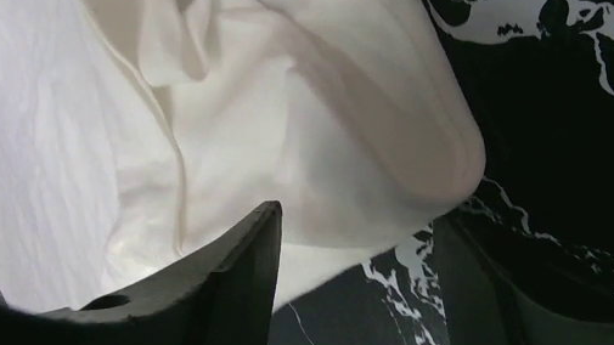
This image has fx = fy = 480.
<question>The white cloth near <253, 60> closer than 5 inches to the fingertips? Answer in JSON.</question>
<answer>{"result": true}</answer>
